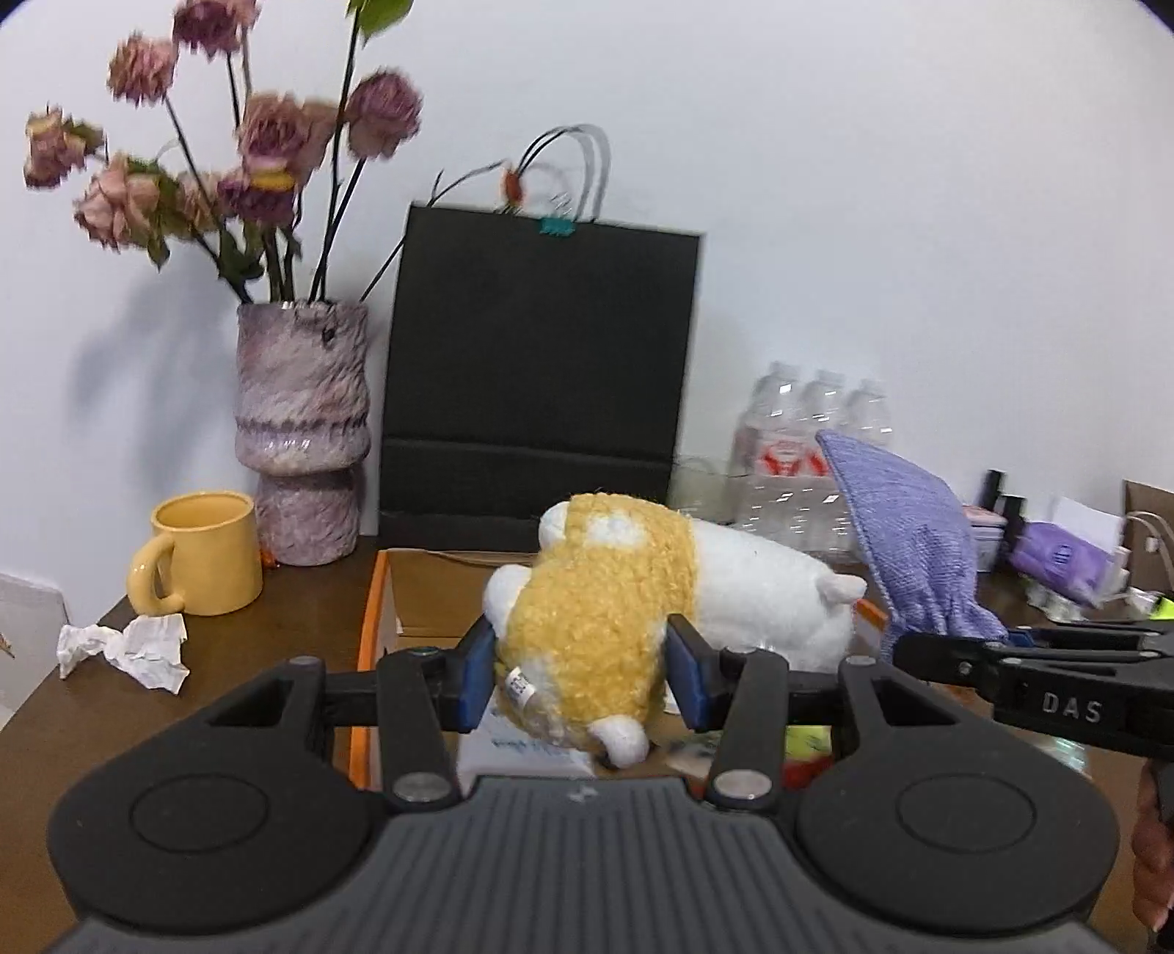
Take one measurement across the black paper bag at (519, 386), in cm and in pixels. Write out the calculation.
Physical size ≈ 24.8 cm
Edges: (386, 372), (681, 404)
Size in the image = √((681 − 386)² + (404 − 372)²) = 297 px
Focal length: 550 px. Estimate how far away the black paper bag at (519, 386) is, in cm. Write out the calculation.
Depth = focal length × physical size ÷ size in the image = 550 × 24.8 ÷ 297 = 45.9 cm
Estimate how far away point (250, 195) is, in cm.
28.2
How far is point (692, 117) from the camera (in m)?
0.48
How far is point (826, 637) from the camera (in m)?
0.16
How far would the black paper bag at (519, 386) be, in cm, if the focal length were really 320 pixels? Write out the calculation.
Depth = focal length × physical size ÷ size in the image = 320 × 24.8 ÷ 297 = 26.7 cm
